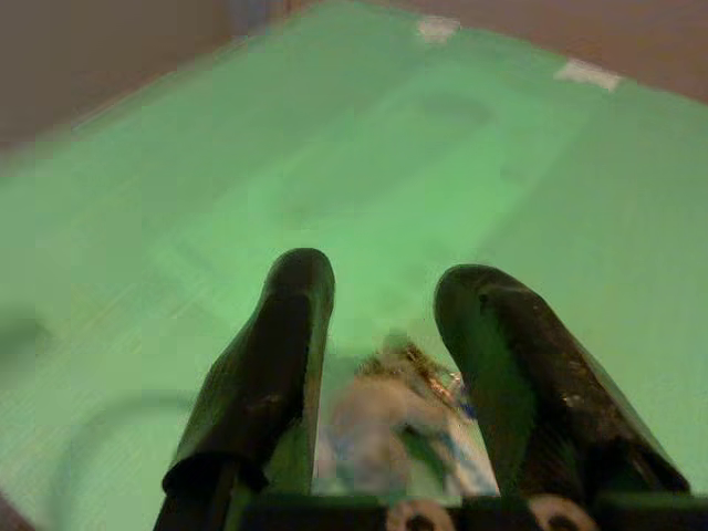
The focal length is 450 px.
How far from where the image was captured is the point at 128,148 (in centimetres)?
27.8

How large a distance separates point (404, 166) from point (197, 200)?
0.131 metres

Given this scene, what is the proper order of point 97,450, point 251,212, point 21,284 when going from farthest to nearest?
1. point 251,212
2. point 21,284
3. point 97,450

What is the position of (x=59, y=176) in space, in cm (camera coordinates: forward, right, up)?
(25.6, -16.9, 4.8)

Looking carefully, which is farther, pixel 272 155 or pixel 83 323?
pixel 272 155

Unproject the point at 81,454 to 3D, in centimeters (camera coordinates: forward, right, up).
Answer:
(16.1, -9.8, -7.0)

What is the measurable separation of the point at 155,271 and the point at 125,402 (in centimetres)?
6.6

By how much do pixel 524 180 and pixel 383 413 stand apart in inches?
7.83

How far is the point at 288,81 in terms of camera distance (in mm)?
353

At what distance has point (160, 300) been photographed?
20.6 cm

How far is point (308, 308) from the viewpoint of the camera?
73 millimetres

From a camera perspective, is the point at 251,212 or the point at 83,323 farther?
the point at 251,212

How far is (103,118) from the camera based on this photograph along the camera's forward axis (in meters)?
0.295

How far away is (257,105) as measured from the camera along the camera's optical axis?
325mm

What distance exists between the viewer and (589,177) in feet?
1.029

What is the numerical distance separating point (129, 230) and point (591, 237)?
0.265 metres

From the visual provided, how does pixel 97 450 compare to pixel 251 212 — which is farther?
pixel 251 212

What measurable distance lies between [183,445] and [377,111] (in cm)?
30.8

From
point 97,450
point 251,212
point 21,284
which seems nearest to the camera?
point 97,450

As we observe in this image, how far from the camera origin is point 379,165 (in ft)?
0.959

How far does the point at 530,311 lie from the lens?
7.2cm

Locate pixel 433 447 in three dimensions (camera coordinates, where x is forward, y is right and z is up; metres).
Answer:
(0.172, 0.030, -0.072)

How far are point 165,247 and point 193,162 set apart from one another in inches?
2.82
